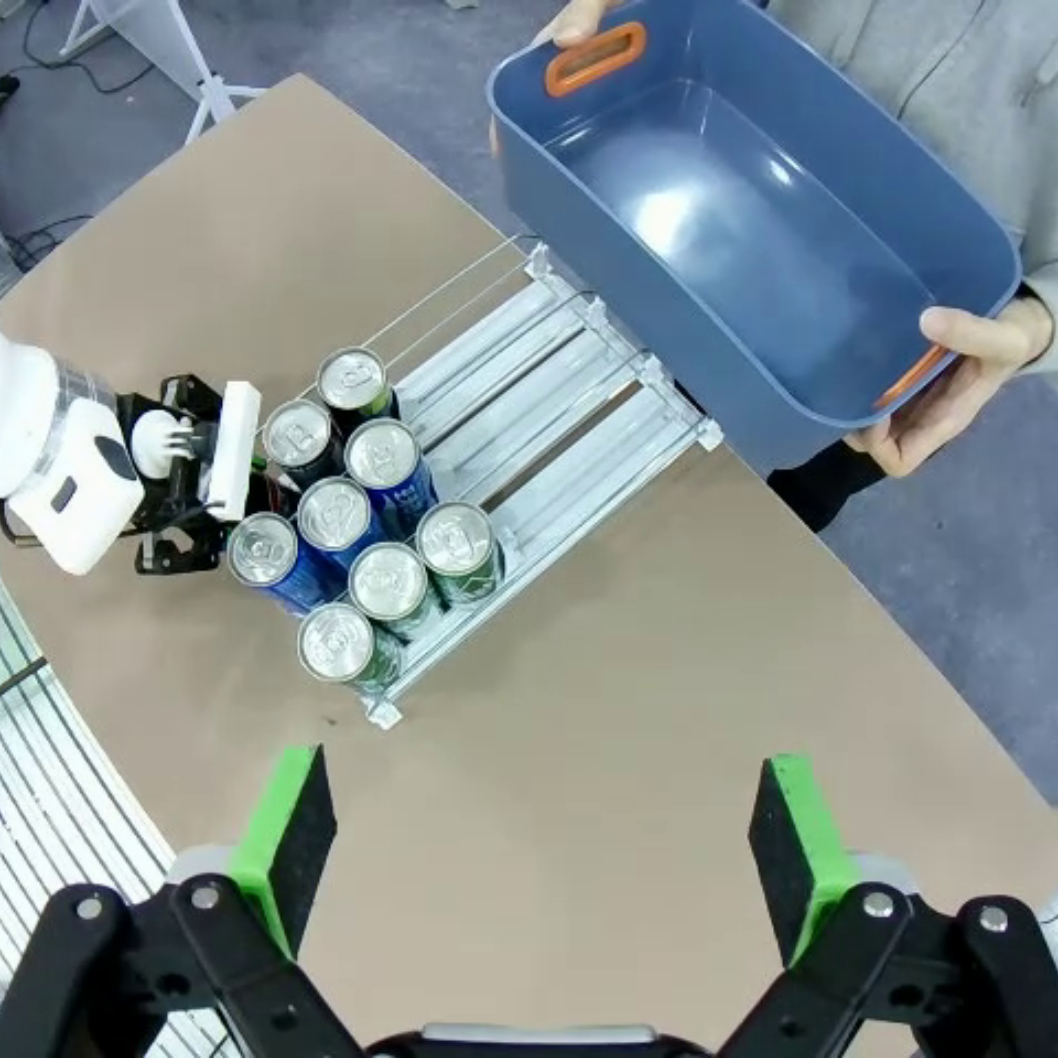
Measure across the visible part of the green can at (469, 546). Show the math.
Real span ≈ 4.7 cm
Opposite edges: (429, 567), (494, 535)
Span in the image = sqrt((494 - 429)^2 + (567 - 535)^2) = 72 px
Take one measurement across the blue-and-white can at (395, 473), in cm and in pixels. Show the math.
Real span ≈ 4.3 cm
Opposite edges: (369, 493), (420, 455)
Span in the image = sqrt((420 - 369)^2 + (493 - 455)^2) = 64 px
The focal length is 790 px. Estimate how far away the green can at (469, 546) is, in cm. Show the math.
Depth = focal length * real span / span in the image = 790 * 4.7 / 72 = 51.6 cm
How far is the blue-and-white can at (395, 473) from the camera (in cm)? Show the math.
Depth = focal length * real span / span in the image = 790 * 4.3 / 64 = 53.1 cm
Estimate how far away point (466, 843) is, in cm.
60.5
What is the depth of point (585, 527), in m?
0.657
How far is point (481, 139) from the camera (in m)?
1.773
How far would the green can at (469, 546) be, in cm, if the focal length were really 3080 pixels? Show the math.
Depth = focal length * real span / span in the image = 3080 * 4.7 / 72 = 201.1 cm
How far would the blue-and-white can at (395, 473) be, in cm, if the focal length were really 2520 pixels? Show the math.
Depth = focal length * real span / span in the image = 2520 * 4.3 / 64 = 169.3 cm
